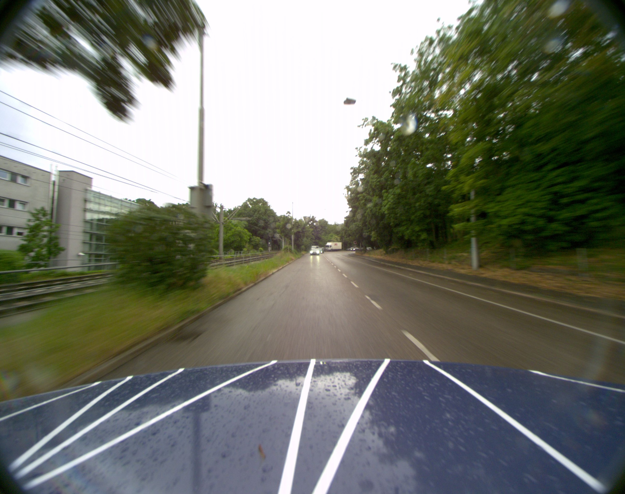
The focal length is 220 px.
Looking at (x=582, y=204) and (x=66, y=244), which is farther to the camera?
(x=66, y=244)

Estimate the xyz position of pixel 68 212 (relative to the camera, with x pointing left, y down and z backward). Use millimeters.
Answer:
(29564, -4426, -26474)

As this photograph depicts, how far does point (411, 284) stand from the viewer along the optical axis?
1000cm

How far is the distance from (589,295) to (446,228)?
1426 centimetres

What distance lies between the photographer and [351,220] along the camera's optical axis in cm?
4565

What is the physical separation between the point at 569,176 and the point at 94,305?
1379cm

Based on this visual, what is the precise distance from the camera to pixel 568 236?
857cm

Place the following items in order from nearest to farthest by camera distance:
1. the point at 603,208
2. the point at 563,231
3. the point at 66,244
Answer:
the point at 603,208 < the point at 563,231 < the point at 66,244

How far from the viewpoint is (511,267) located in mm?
10231

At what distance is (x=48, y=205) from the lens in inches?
974

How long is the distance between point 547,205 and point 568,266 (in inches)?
93.6

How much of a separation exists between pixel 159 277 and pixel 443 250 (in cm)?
1926

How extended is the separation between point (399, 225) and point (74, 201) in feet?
128

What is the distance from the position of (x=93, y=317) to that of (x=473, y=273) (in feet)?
49.0

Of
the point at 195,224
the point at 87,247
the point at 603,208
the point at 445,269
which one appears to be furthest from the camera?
the point at 87,247

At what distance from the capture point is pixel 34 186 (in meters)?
23.5

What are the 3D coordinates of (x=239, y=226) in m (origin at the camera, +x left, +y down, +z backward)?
(20.65, -6.46, -60.98)

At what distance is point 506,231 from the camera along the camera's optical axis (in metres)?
8.96

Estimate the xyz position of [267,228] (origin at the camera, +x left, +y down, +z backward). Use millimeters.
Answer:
(15294, -6730, -71750)

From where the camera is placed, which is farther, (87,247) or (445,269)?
(87,247)

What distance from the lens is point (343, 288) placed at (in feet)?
29.0

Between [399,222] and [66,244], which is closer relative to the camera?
[399,222]

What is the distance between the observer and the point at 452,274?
12796 mm
